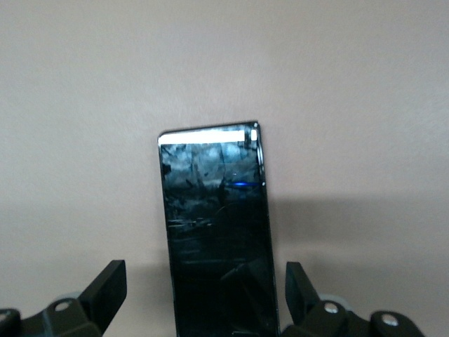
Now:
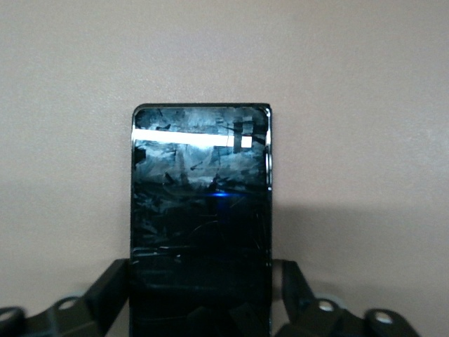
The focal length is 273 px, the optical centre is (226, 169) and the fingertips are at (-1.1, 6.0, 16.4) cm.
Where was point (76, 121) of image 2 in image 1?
[117, 148]
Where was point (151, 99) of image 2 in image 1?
[169, 125]
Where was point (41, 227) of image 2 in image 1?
[100, 229]
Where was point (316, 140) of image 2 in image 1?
[302, 142]
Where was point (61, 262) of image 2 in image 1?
[117, 252]
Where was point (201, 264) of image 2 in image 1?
[219, 244]
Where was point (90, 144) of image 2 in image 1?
[128, 164]
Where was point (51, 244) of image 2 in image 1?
[109, 240]
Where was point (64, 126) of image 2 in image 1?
[108, 153]
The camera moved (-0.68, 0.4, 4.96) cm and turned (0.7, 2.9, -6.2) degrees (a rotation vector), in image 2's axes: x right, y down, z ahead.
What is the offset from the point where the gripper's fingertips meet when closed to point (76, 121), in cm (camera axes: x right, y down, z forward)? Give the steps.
Same point in image 1: (117, 148)
Lens distortion: small
Without the rotation = (117, 148) rotated by (-0.7, -2.9, 6.2) degrees = (104, 138)
Shift in x = 104 - 76 = 28 px
Pixels from centre = 104 - 226 = -122 px
Depth = (focal length * move right - pixels from centre * move ahead) / shift = (273 * (-0.68) - (-122) * 4.96) / 28 = (-185.64 - (-605.12)) / 28 = 419.48 / 28 = 15.0 cm
Right of the camera = (x - centre x) * depth / focal length = (76 - 226) * 15.0 / 273 = -8.2 cm
Down from the camera = (y - centre y) * depth / focal length = (121 - 169) * 15.0 / 273 = -2.6 cm
Offset = (right, down, depth) - fingertips = (-8.2, -2.6, 15.0) - (-1.1, 6.0, 16.4) = (-7.1, -8.6, -1.4) cm
Is that point where the fingertips would close? no
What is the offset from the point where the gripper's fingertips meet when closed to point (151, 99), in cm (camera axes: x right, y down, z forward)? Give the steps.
Same point in image 1: (169, 125)
Lens distortion: small
Without the rotation = (169, 125) rotated by (-0.7, -2.9, 6.2) degrees = (160, 121)
Shift in y = 121 - 99 = 22 px
Pixels from centre = 121 - 169 = -48 px
Depth = (focal length * move down - pixels from centre * move ahead) / shift = (273 * 0.4 - (-48) * 4.96) / 22 = (109.2 - (-238.08)) / 22 = 347.28 / 22 = 15.8 cm
Right of the camera = (x - centre x) * depth / focal length = (151 - 226) * 15.8 / 273 = -4.3 cm
Down from the camera = (y - centre y) * depth / focal length = (99 - 169) * 15.8 / 273 = -4.1 cm
Offset = (right, down, depth) - fingertips = (-4.3, -4.1, 15.8) - (-1.1, 6.0, 16.4) = (-3.2, -10.1, -0.6) cm
Is that point where the fingertips would close? no
